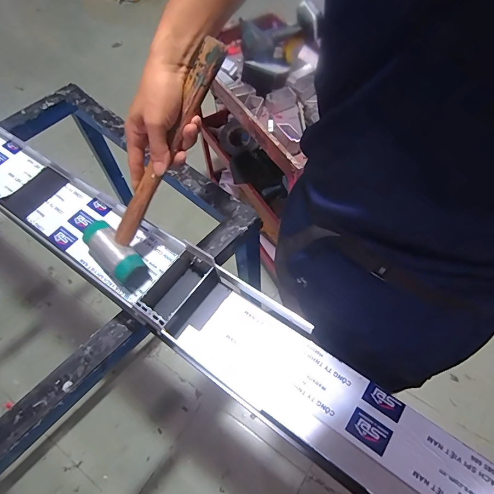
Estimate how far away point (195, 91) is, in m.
0.428
